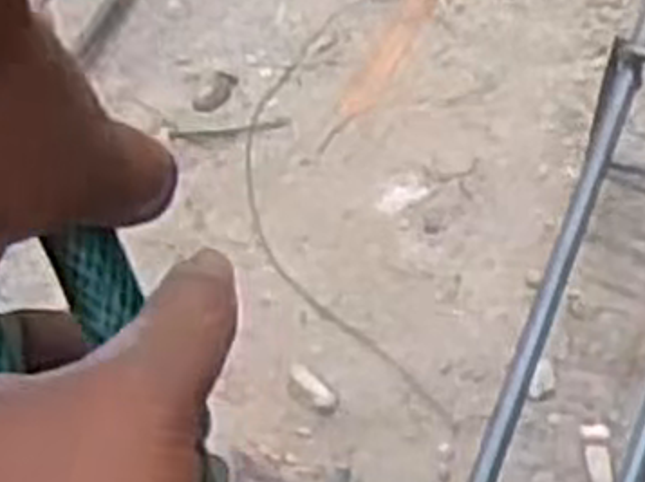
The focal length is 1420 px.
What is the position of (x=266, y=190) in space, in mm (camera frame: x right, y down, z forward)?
(-23, -21, 584)

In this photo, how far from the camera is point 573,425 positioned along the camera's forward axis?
525 mm

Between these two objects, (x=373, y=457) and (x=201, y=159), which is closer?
(x=373, y=457)

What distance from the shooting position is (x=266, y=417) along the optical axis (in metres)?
0.535

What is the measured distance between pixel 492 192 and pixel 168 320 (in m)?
0.270

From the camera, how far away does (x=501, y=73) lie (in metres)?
0.613

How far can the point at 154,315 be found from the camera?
336mm

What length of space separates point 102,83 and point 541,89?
18.8 centimetres

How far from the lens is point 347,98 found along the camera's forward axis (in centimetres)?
60.6

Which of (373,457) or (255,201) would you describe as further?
(255,201)

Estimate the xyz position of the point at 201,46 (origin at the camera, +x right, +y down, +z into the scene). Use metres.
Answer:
(-0.053, -0.085, 0.619)

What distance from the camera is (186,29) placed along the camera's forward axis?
2.047 ft

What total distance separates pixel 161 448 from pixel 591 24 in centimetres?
37.9

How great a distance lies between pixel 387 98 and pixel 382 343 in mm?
116

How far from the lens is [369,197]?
0.582 meters

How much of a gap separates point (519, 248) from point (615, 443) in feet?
0.294

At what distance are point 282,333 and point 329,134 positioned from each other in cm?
9.4

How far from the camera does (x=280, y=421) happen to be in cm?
53.3

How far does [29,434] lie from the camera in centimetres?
30.7

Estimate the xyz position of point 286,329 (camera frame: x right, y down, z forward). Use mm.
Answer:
(-14, 34, 552)
